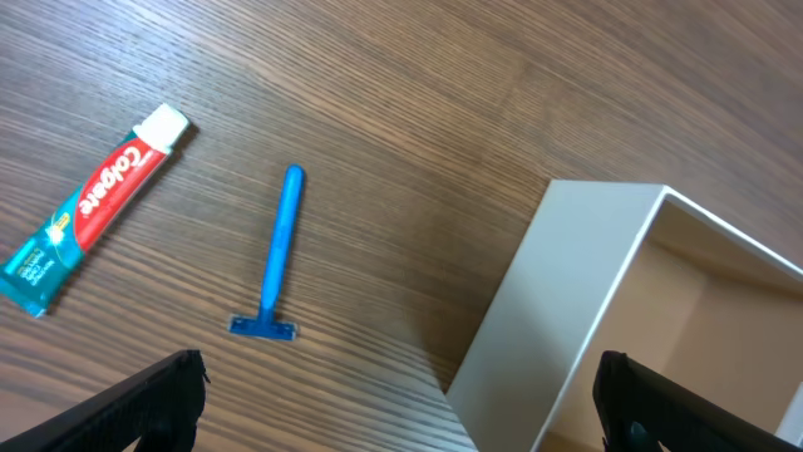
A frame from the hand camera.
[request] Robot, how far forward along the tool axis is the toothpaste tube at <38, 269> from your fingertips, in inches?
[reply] Roughly 4.8 in.
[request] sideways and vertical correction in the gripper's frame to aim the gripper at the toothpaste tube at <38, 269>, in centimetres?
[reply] Left: 20.5 cm, down: 4.9 cm.
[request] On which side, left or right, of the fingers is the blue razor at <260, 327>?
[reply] Left.
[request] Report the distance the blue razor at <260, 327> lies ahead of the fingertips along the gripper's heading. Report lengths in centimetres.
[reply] Roughly 13.4 cm.
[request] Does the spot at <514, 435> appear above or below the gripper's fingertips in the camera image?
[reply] Below.
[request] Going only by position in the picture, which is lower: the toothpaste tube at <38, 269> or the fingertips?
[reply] The fingertips.
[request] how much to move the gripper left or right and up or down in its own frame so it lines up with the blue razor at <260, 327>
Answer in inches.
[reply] Left: 3.5 in, down: 3.9 in.
